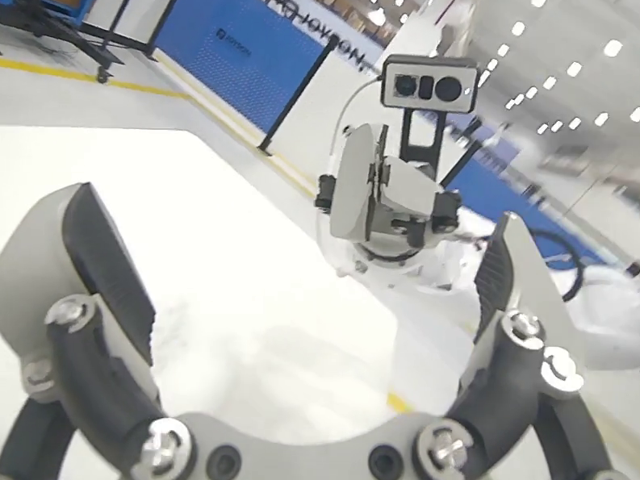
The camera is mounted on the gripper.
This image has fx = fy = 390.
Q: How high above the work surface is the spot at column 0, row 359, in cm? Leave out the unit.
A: 0.0
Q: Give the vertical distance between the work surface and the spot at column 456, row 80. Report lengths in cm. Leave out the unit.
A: 34.8
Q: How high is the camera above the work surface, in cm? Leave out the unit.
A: 29.6
